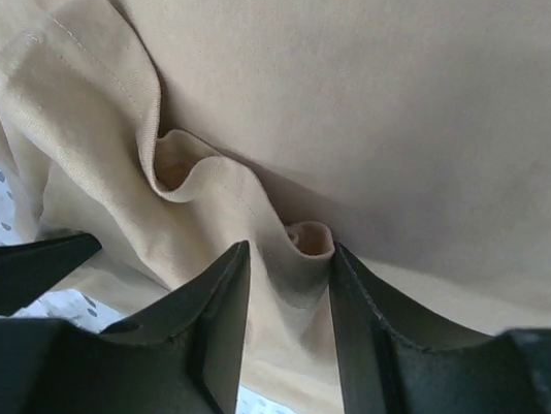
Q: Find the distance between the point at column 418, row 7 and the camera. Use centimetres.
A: 8.9 centimetres.
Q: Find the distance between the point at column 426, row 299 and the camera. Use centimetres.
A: 15.0 centimetres.
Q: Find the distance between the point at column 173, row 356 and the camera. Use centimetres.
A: 5.1 centimetres.
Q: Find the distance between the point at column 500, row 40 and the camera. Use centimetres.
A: 8.5 centimetres.
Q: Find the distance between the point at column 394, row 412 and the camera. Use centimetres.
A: 6.0 centimetres.
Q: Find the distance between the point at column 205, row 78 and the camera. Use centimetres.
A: 13.3 centimetres.
